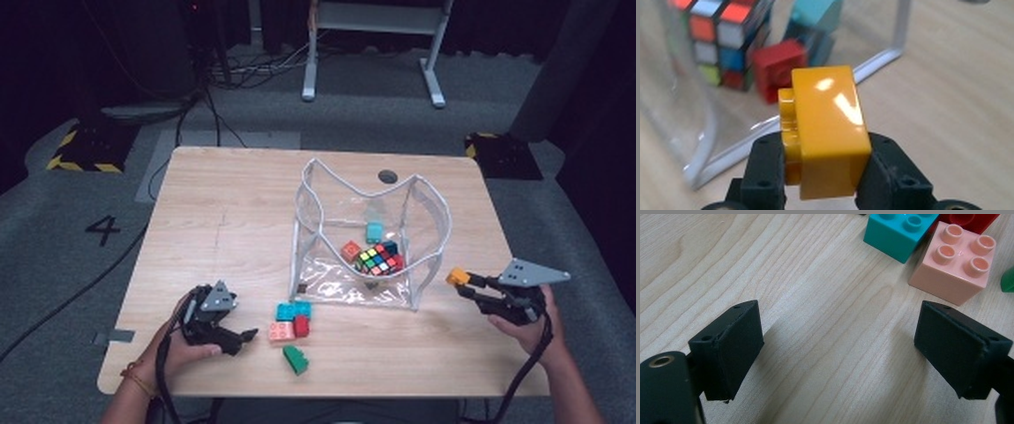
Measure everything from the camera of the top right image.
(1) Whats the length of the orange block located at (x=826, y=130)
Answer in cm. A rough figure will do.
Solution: 4
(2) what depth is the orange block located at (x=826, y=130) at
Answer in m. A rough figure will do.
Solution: 0.09
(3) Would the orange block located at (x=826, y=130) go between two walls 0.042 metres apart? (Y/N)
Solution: Y.
